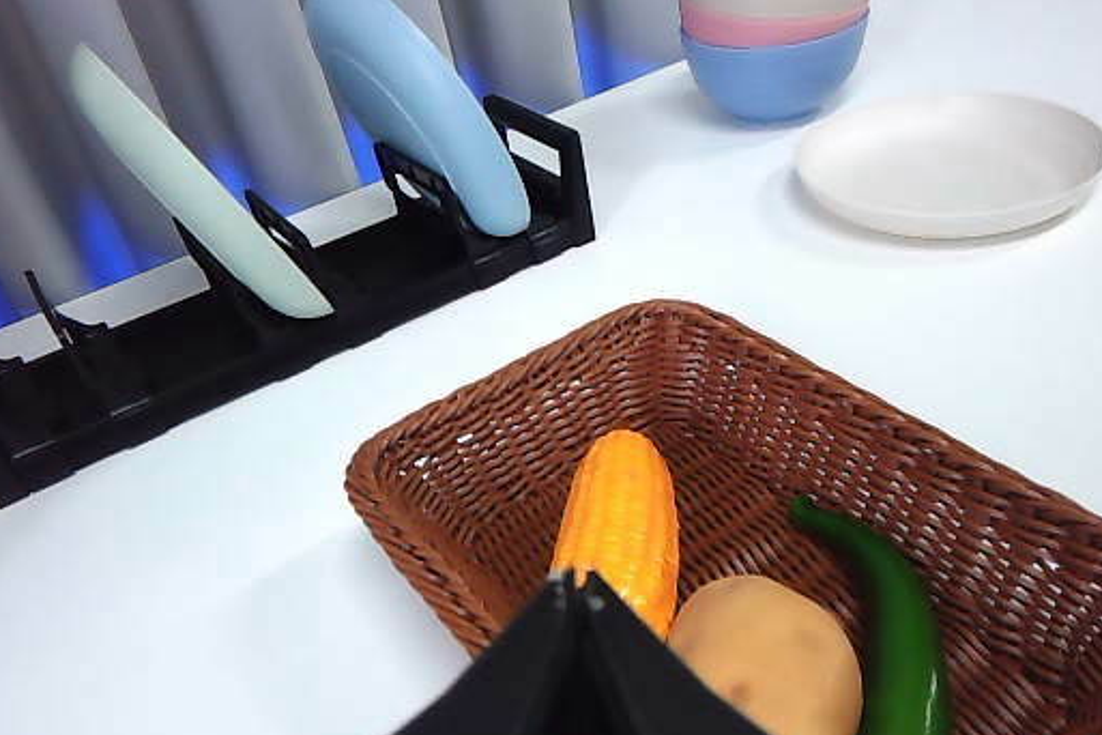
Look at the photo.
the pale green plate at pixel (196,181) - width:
33 mm.
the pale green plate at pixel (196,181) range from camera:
501 mm.
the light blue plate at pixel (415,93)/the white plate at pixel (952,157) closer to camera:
The light blue plate.
